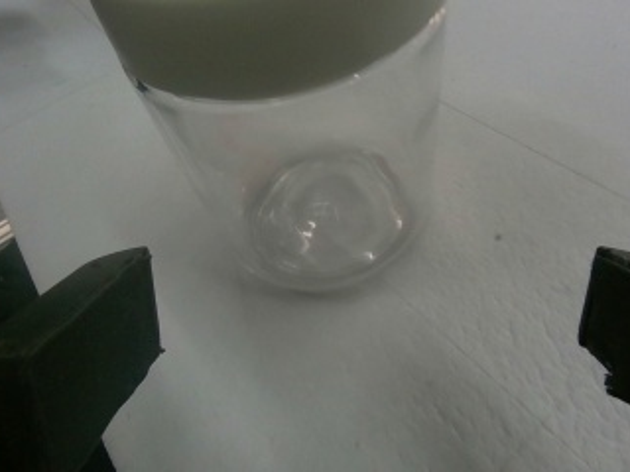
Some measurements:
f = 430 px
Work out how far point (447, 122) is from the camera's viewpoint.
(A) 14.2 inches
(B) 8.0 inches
(B)
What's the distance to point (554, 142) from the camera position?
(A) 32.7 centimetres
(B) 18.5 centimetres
(B)
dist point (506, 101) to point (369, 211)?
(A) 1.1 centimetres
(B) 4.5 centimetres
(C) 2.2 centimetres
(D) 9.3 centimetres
(D)
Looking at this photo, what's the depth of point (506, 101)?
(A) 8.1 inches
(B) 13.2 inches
(A)
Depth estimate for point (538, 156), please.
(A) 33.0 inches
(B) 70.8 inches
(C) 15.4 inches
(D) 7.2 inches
(D)
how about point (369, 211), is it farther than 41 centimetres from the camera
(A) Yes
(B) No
(B)
